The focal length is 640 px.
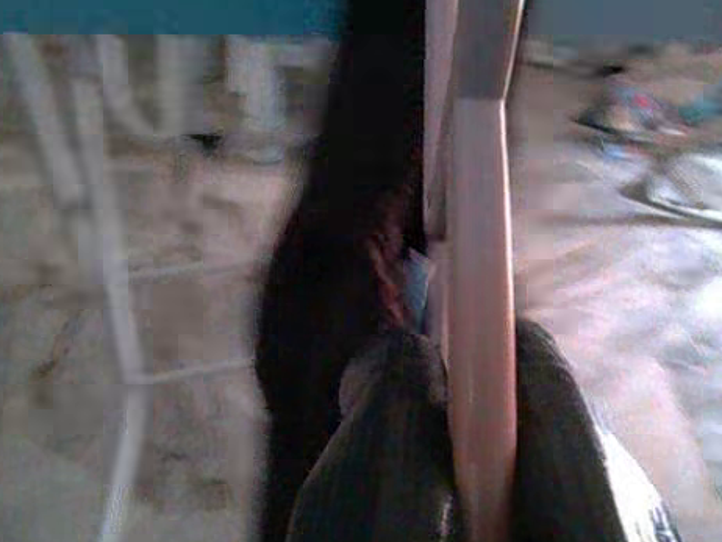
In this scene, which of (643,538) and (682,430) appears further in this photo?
(682,430)

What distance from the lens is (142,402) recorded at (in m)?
0.949

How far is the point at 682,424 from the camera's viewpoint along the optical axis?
0.994 m

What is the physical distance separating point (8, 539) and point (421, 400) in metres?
0.929

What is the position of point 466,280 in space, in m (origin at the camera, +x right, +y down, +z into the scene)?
(0.011, 0.001, 0.066)

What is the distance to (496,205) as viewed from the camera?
69 mm

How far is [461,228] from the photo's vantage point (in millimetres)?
68

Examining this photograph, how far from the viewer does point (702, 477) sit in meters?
0.919

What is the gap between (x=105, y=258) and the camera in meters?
0.754

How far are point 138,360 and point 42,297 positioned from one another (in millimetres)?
227

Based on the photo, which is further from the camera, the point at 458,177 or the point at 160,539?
the point at 160,539

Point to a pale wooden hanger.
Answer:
(483, 325)

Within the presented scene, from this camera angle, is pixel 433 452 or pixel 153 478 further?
pixel 153 478

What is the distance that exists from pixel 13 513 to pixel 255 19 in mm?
782

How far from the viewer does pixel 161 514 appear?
0.828 meters

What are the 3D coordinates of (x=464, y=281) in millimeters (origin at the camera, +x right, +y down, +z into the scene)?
(11, 1, 66)

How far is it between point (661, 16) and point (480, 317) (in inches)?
15.62

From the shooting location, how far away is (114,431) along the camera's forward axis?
91.2 centimetres
